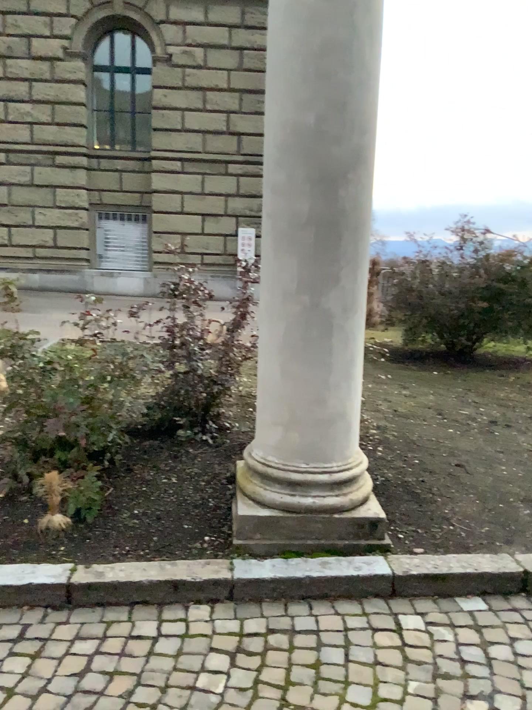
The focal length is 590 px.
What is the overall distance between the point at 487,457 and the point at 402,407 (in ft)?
3.48

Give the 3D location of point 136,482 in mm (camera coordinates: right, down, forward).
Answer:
(-733, 767, 3324)

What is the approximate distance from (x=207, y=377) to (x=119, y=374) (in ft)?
3.13

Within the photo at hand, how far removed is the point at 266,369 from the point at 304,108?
3.88ft

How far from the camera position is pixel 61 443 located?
3408mm

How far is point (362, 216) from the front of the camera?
2.74 metres

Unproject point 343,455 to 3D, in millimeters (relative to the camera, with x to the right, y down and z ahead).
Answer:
(386, 528, 2877)

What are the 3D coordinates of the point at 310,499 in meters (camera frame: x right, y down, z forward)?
(0.22, 0.72, 2.78)

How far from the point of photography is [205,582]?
2555 millimetres

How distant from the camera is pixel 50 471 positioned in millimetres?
3152

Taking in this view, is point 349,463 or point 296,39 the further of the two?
point 349,463

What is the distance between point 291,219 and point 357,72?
27.5 inches

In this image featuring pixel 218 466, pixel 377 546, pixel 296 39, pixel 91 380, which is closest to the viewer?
pixel 296 39

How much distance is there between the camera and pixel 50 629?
229cm

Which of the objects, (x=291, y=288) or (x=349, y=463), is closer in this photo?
(x=291, y=288)

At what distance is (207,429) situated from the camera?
3963mm

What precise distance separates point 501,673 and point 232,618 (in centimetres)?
103

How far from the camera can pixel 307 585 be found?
258 cm

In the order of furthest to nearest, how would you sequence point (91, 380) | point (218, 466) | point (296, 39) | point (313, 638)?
point (218, 466) → point (91, 380) → point (296, 39) → point (313, 638)

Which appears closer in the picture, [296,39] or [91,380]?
[296,39]

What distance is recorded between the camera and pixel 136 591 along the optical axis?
8.22 ft

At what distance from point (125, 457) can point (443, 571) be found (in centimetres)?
195

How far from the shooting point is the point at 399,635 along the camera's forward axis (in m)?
2.32
